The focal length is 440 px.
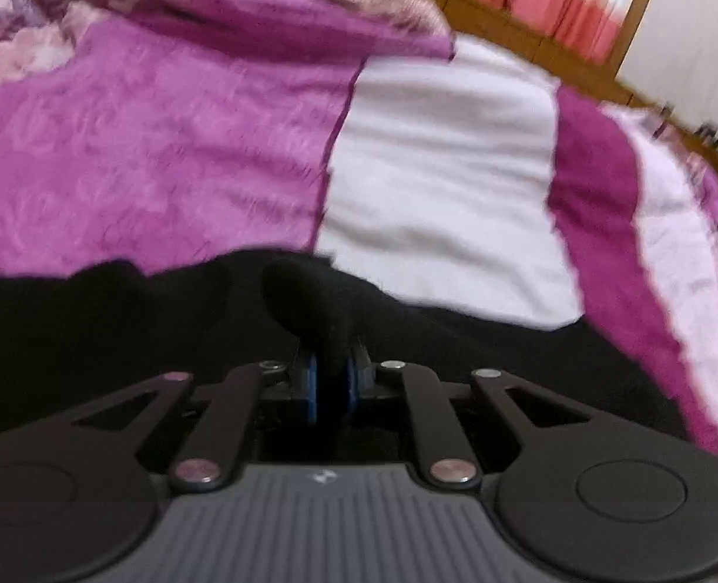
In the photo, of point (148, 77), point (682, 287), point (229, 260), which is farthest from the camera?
point (682, 287)

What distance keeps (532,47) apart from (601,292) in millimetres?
2038

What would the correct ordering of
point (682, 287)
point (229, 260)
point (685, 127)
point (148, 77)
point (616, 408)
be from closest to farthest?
1. point (229, 260)
2. point (616, 408)
3. point (148, 77)
4. point (682, 287)
5. point (685, 127)

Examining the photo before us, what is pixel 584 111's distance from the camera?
1.932 feet

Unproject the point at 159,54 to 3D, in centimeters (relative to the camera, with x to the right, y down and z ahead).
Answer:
(-27.8, -32.8, 50.3)

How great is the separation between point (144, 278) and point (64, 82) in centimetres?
28.4

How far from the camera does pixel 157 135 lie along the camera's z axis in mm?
380

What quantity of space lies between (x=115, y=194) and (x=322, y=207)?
17.9cm

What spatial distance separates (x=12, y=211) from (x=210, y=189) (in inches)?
6.66

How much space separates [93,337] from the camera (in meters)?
0.20

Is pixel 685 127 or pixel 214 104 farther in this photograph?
pixel 685 127

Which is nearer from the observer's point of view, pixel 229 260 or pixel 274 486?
pixel 274 486

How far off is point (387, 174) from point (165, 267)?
0.28 m

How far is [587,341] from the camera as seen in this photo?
382 mm

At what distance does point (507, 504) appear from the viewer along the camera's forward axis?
0.181ft

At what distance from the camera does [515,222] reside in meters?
0.50

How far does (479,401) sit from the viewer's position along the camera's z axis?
91 millimetres

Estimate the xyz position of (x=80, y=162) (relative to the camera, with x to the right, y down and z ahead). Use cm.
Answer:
(-24.2, -10.7, 31.3)

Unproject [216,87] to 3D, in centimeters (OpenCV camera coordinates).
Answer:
(-17.5, -25.0, 47.9)

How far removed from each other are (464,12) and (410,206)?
202.5cm

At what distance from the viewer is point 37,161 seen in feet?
0.90

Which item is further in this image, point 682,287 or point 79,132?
point 682,287

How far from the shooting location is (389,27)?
61.2 cm
